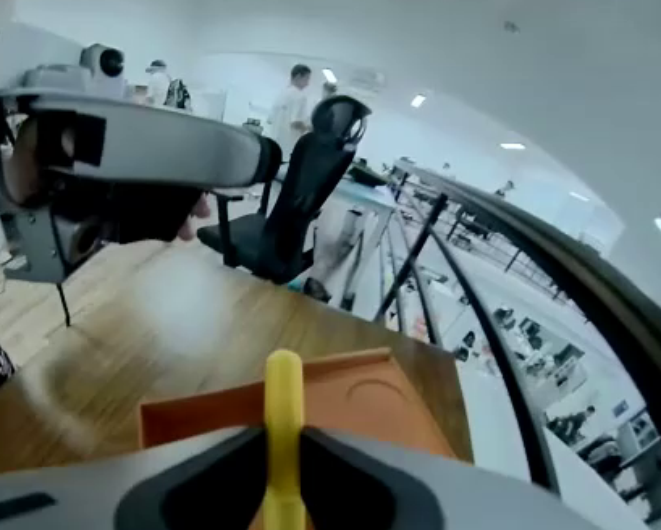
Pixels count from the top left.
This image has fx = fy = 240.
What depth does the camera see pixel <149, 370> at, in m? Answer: 0.21 meters.
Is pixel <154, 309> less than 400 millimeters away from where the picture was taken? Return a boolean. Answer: true
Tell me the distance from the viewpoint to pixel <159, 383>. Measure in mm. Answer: Looks like 202 millimeters.
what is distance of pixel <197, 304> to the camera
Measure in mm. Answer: Maybe 322 millimeters.
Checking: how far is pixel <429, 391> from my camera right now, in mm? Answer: 323 millimeters, roughly.
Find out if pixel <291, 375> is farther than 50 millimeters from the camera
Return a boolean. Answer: true
